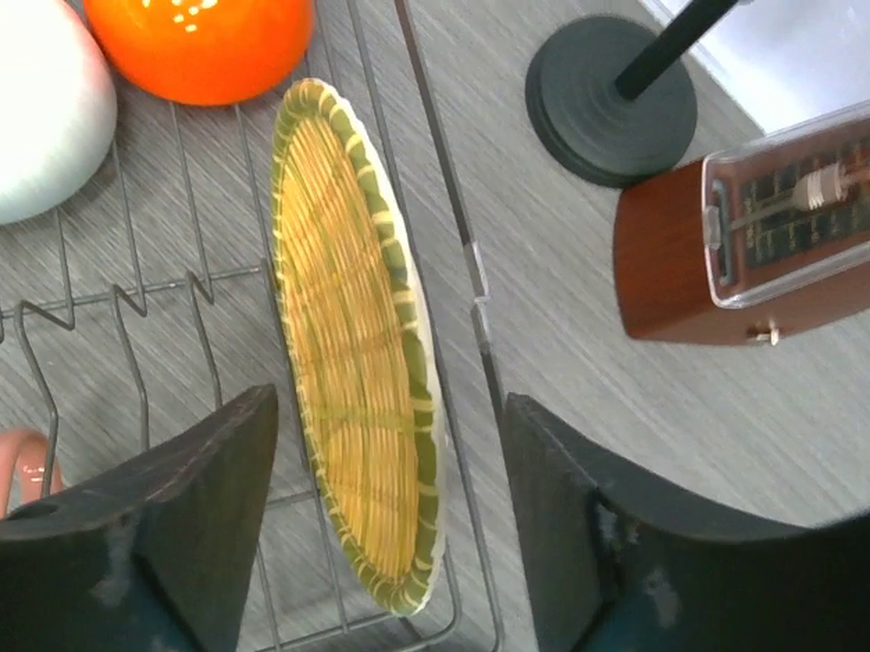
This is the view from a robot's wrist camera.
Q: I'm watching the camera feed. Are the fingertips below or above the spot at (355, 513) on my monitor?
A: above
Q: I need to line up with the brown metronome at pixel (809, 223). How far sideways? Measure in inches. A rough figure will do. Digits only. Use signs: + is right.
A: 7
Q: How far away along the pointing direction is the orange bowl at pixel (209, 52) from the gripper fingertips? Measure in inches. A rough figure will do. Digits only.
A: 7
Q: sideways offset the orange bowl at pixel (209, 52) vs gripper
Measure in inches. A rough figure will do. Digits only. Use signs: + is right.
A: -3
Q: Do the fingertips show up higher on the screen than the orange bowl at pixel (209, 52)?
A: no
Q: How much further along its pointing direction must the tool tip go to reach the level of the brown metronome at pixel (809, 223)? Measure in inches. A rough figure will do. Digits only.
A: 5
